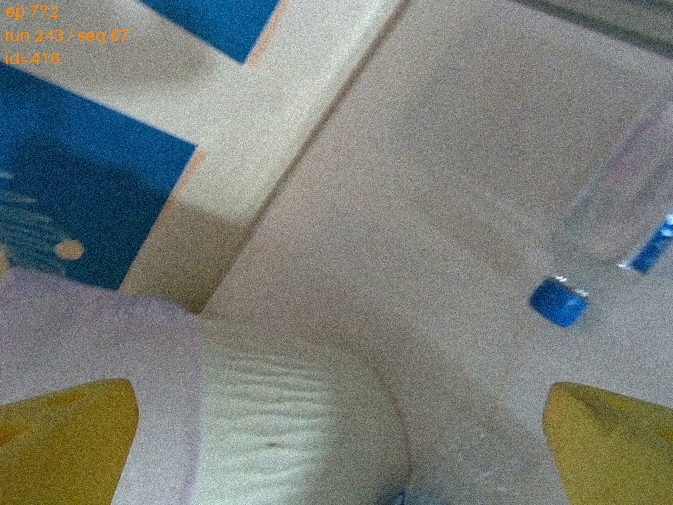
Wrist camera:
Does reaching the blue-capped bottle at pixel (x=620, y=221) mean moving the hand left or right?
right
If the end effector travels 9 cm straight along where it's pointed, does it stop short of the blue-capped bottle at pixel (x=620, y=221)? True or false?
true
